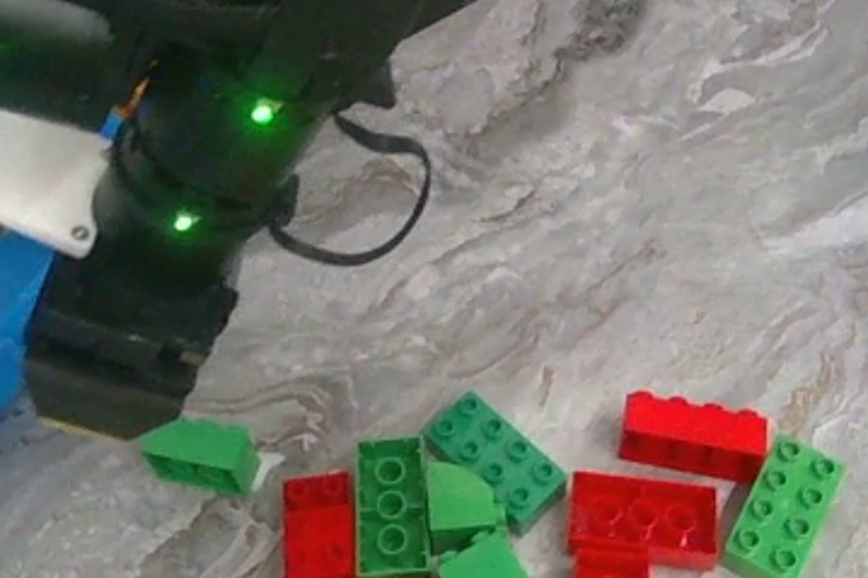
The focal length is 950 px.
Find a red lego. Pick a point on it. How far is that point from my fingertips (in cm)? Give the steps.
Where the fingertips would meet: at (448, 549), depth ≈ 9.3 cm
Red lego: at (668, 431), depth ≈ 42.8 cm
Forward = object depth − fingertip depth = 42.8 − 9.3 = 33.5 cm
Right of the fingertips ≈ 10.4 cm
Down from the fingertips ≈ 7.3 cm
Distance = √(forward² + right² + down²) = √(33.5² + 10.4² + 7.3²) = 35.8 cm
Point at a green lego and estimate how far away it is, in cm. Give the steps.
Pixel: (206, 455)
Opposite edges: (140, 445), (257, 464)
Span in pixels = √((257 − 140)² + (464 − 445)²) = 119 px
Physical span ≈ 5.5 cm
Distance from the camera = focal length × physical span ÷ span in pixels = 950 × 5.5 ÷ 119 = 43.9 cm
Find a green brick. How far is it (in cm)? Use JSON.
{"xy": [787, 511], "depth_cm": 41.3}
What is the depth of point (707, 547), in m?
0.407
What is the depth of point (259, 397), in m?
0.491
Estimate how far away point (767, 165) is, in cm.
56.9
